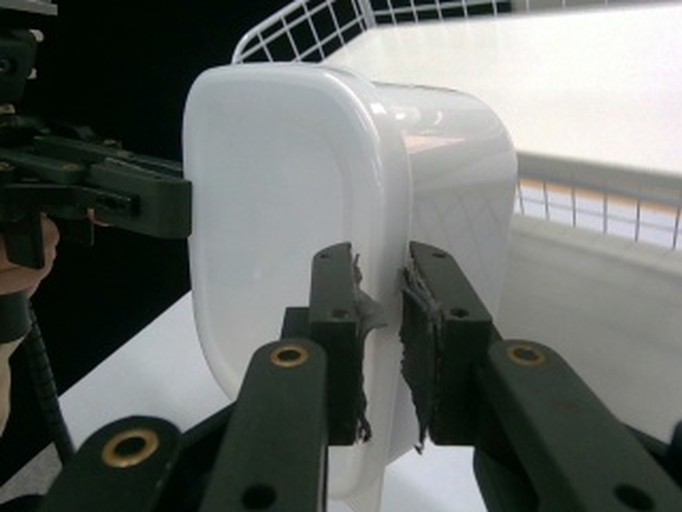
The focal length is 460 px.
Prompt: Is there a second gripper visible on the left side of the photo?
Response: Yes, there is.

Prompt: How far does the camera sit from the point at column 244, row 248 (cm)?
Response: roughly 18.4 cm

Prompt: Does the point at column 282, row 216 appear deeper in the image than the point at column 499, row 421?
Response: yes

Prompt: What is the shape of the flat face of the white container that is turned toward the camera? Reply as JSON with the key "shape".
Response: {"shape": "rounded rectangle"}

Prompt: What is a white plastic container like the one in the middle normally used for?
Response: Storing things, such as food

Prompt: I want to know how far the tub at column 295, row 193 is from the camera. I need it in cm.
Response: roughly 15.7 cm

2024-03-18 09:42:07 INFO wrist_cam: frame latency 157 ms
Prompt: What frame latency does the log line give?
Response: 157 ms

